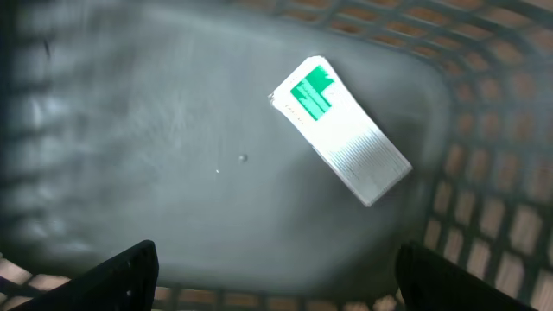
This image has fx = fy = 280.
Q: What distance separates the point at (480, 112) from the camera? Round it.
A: 9 inches.
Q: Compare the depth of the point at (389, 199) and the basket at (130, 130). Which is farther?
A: The point at (389, 199).
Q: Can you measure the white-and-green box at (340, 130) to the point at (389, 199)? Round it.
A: 4 inches.
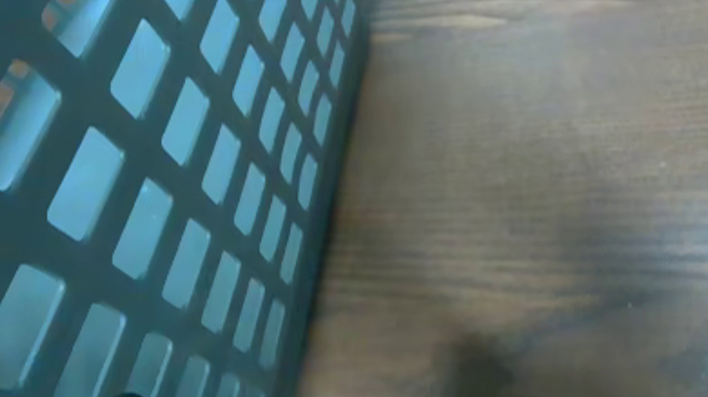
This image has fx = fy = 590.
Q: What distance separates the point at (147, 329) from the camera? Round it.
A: 6 inches.
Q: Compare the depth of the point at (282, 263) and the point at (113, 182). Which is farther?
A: The point at (282, 263).
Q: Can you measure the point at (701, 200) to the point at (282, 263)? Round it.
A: 7 inches.
